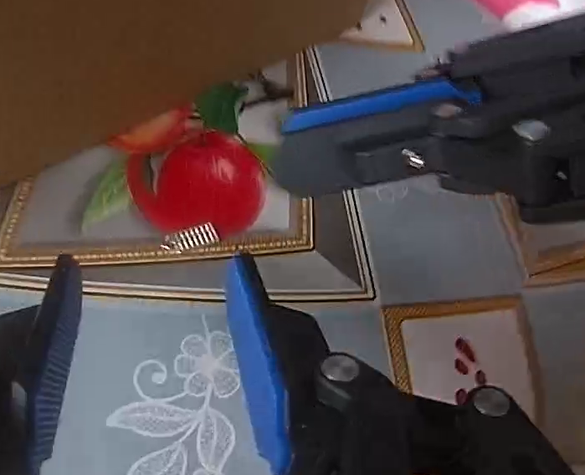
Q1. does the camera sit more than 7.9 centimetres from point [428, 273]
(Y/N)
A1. Y

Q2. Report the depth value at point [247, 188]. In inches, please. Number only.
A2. 7.5

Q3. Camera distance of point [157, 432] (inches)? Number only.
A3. 5.5

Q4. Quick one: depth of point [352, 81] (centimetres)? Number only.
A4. 24.1

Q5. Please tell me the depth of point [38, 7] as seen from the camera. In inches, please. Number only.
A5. 4.3

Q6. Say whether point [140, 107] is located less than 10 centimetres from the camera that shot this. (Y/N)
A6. N

